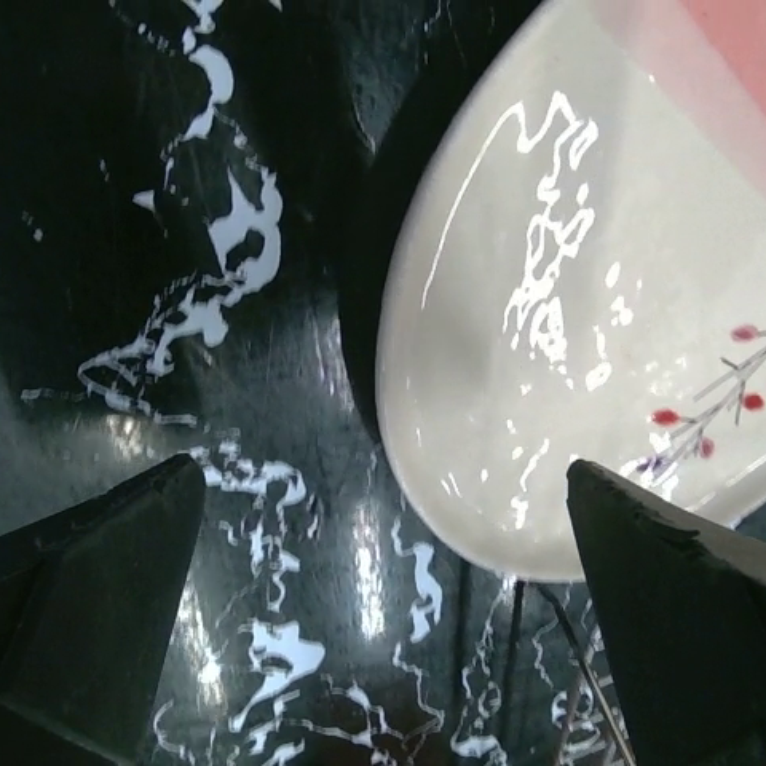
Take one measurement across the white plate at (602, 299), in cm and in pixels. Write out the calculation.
True size ~ 13.1 cm
Opposite edges: (426, 521), (738, 168)
Apparent size = sqrt((738 - 426)**2 + (521 - 168)**2) = 471 px
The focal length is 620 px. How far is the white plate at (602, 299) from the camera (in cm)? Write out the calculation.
Depth = focal length * true size / apparent size = 620 * 13.1 / 471 = 17.2 cm
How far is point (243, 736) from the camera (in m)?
0.23
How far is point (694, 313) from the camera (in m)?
0.19
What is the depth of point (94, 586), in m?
0.09
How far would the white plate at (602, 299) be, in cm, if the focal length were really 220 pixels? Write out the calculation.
Depth = focal length * true size / apparent size = 220 * 13.1 / 471 = 6.1 cm
